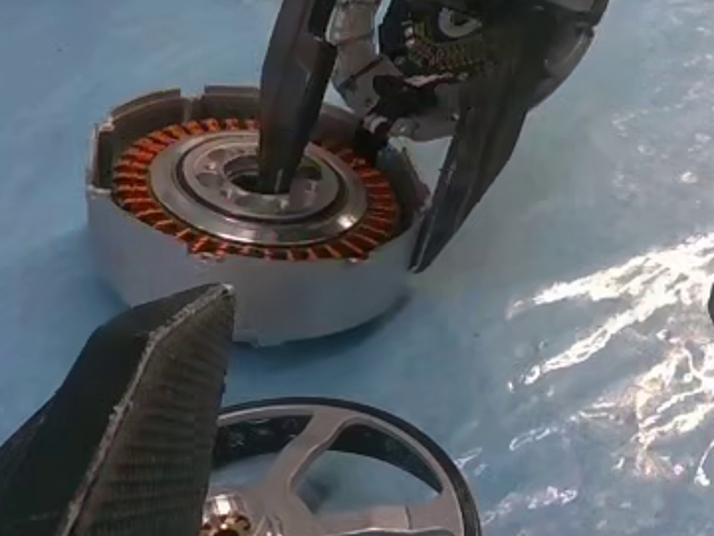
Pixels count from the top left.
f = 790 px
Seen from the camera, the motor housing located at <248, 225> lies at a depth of 0.205 meters.
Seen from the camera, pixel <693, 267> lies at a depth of 0.245 meters.
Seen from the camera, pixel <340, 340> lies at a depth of 0.212 meters.
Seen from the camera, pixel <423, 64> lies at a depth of 0.216 meters.
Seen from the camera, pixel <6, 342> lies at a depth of 0.207 meters.
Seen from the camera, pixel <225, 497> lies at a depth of 0.143 meters.
